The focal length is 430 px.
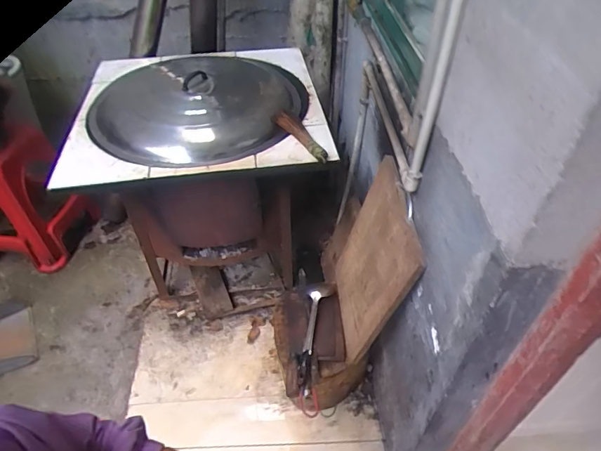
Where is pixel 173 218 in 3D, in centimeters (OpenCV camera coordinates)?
(-35.5, -1.9, 121.1)

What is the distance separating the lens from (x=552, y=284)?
1.879ft

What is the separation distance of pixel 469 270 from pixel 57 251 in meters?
1.616

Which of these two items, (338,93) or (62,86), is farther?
(62,86)

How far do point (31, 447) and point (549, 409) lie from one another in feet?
3.703

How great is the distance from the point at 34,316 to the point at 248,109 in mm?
1099

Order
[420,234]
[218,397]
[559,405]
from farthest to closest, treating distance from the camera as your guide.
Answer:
[218,397]
[559,405]
[420,234]

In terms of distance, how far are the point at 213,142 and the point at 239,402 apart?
790 millimetres

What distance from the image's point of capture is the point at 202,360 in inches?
56.10

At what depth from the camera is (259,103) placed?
4.044ft

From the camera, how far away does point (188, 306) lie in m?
1.549

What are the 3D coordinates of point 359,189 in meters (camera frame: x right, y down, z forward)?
(0.185, -0.113, 1.352)

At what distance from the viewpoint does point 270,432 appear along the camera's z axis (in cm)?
128.7

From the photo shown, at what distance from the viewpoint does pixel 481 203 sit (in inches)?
24.54

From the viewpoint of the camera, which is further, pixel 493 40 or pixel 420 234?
pixel 420 234

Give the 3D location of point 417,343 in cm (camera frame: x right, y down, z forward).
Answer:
(25.1, 25.3, 93.4)

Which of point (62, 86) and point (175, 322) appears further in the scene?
point (62, 86)

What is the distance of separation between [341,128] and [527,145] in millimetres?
1222

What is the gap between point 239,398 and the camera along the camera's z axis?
4.422 feet

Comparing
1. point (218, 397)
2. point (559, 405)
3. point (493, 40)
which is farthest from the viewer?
point (218, 397)

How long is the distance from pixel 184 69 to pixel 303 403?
1.080 meters

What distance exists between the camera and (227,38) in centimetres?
167.6

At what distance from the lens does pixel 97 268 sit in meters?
1.744
